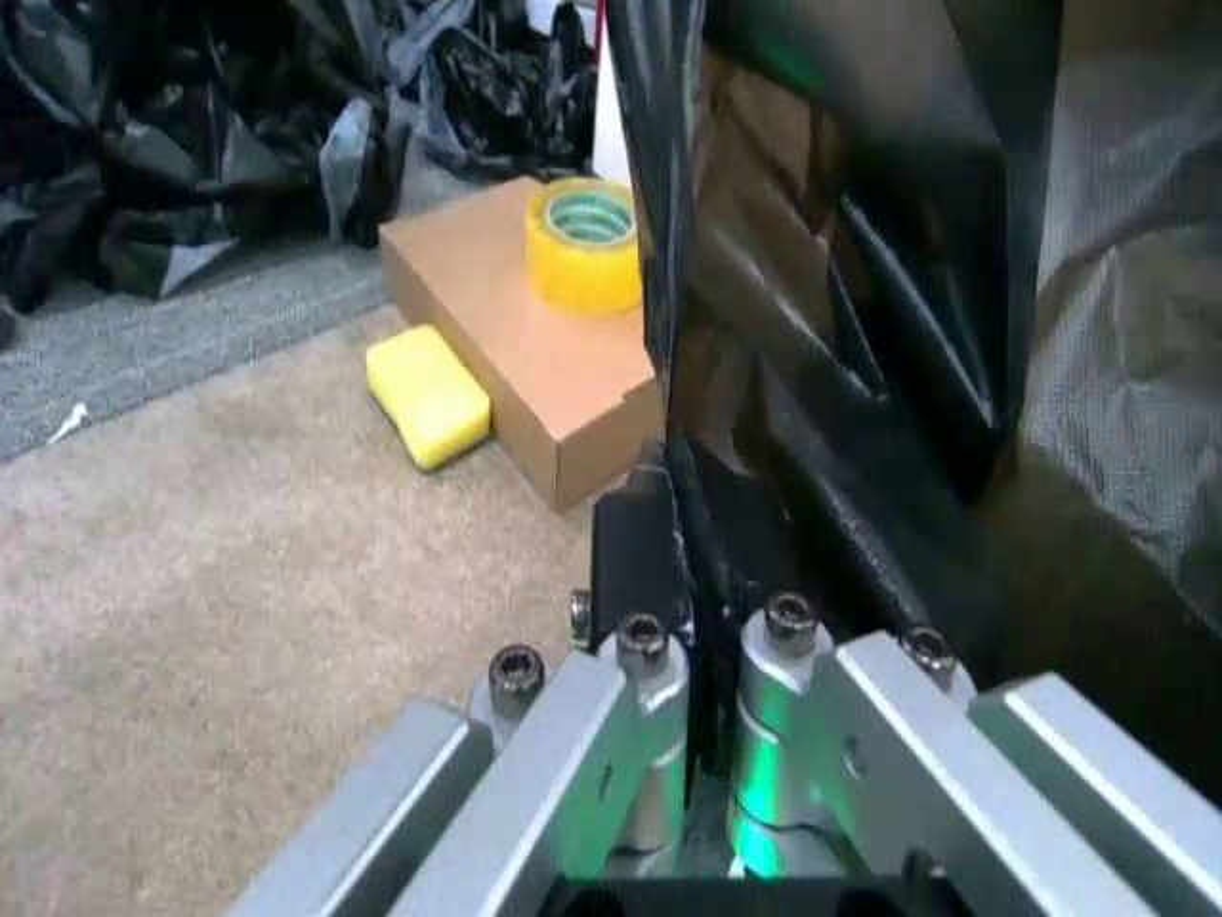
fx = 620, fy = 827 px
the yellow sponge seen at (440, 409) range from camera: 51.2cm.
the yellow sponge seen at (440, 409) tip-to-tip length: 11.0cm.
